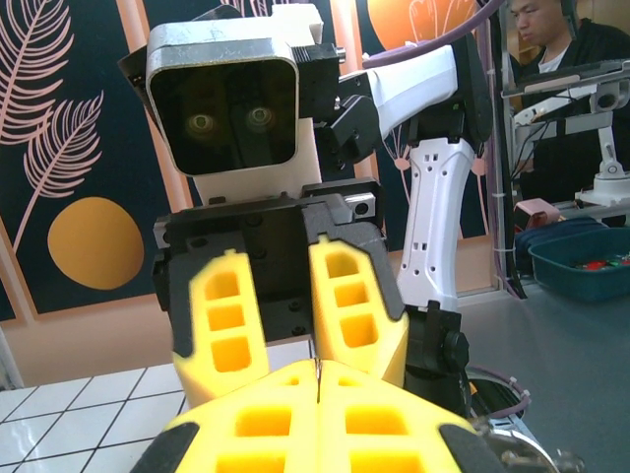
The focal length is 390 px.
[INFO] proximity winner the spot at (249, 83) vs the spot at (513, 239): the spot at (249, 83)
[INFO] d(the spot at (513, 239), the spot at (240, 297)): 73.8 cm
[INFO] true distance the spot at (382, 304) to the spot at (249, 83): 7.8 cm
